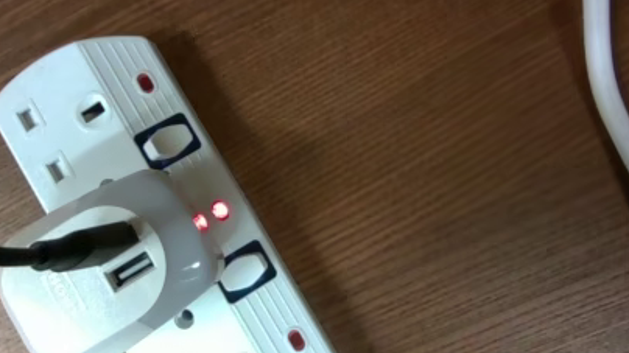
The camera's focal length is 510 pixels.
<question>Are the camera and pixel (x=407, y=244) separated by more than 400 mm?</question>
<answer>no</answer>
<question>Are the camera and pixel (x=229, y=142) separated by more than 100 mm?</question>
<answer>yes</answer>
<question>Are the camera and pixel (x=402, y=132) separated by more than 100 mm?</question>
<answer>yes</answer>
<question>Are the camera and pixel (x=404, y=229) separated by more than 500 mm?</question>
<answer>no</answer>
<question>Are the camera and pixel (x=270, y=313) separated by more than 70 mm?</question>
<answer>yes</answer>
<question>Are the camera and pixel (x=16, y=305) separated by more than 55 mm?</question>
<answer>yes</answer>
